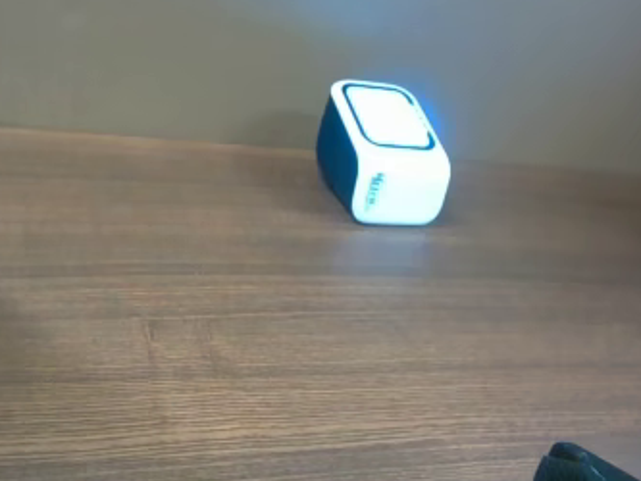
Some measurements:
Between pixel (541, 37) and pixel (131, 245), the lens is nearest to pixel (131, 245).
Pixel (208, 126) appears at a camera distance of 62.0 cm.
Looking through the camera, pixel (6, 322) is about 33.0 cm away.
In terms of distance to the camera, between pixel (29, 445) and pixel (149, 118) the larger belongs to pixel (149, 118).
The depth of pixel (553, 281) is 54.7 cm.
Between pixel (149, 118) and pixel (6, 322), the distance is 31.1 cm.
The straight-line distance between pixel (541, 37) and pixel (131, 245) is 49.5 cm.
